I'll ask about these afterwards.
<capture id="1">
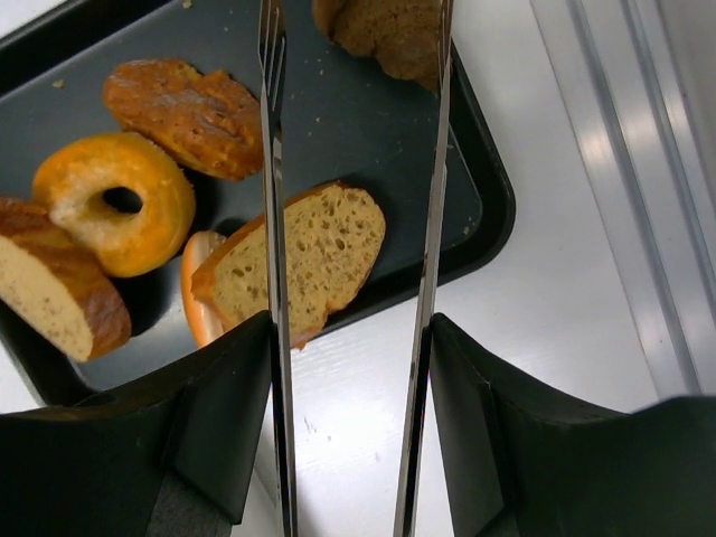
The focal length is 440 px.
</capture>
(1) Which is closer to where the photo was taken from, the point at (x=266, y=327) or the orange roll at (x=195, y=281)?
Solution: The point at (x=266, y=327).
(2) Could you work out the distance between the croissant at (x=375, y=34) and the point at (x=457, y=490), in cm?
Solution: Approximately 21.6 cm.
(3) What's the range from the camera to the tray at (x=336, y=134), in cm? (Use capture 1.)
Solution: Approximately 27.9 cm.
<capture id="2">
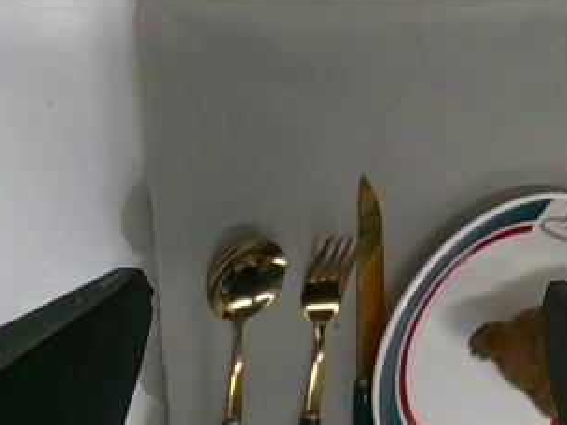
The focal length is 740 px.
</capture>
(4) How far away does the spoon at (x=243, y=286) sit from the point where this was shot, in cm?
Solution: Approximately 35.2 cm.
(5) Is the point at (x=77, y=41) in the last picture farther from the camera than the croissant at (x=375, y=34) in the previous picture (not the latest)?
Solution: Yes.
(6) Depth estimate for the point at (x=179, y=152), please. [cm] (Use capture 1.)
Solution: Approximately 26.1 cm.
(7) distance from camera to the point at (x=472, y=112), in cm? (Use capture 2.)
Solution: Approximately 37.7 cm.
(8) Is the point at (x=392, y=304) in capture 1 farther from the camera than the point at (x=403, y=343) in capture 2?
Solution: No.
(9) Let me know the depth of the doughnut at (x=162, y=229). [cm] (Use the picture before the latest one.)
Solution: Approximately 25.6 cm.
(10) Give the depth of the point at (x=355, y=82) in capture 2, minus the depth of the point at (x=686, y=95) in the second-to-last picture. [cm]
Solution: 8.1 cm.
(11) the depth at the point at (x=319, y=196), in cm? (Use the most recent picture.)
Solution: Approximately 36.0 cm.
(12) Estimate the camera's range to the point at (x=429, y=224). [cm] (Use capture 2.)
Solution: Approximately 38.9 cm.
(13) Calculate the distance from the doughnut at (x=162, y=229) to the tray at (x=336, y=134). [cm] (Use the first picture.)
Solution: Approximately 12.0 cm.
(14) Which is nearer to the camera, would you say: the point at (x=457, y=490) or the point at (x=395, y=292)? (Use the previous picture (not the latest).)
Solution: The point at (x=457, y=490).
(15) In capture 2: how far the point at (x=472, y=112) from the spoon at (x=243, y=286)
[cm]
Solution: Approximately 14.9 cm.
